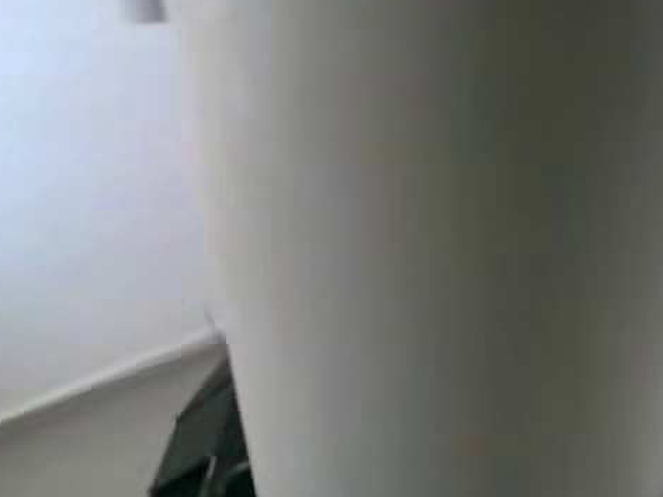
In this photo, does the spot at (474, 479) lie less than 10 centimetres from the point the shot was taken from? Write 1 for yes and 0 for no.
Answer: 1
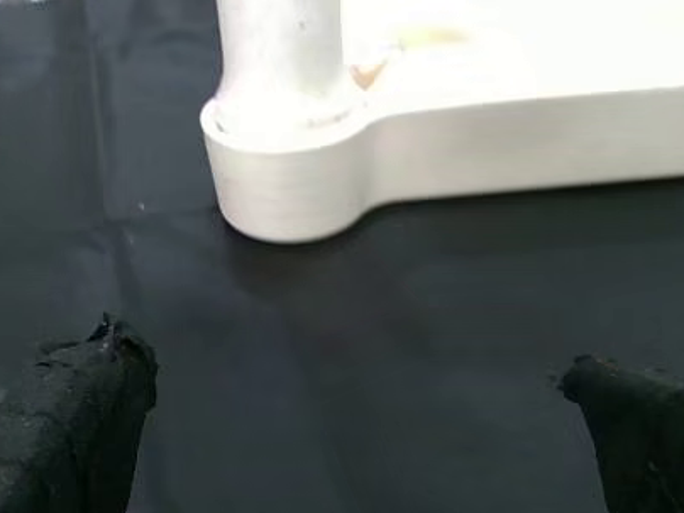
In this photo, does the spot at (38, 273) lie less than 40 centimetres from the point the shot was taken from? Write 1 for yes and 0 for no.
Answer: 1
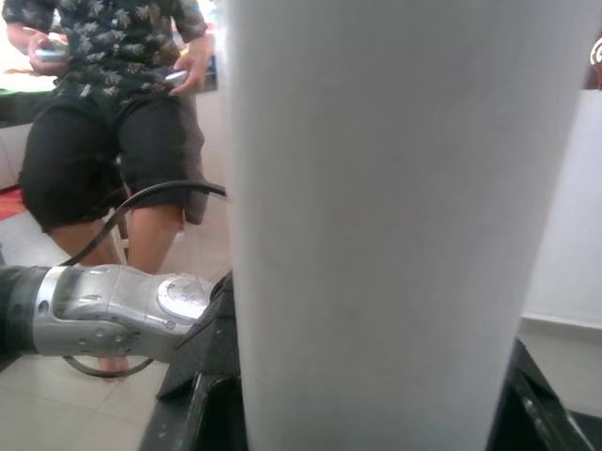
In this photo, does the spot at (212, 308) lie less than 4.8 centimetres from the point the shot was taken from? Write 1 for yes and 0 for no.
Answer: 0
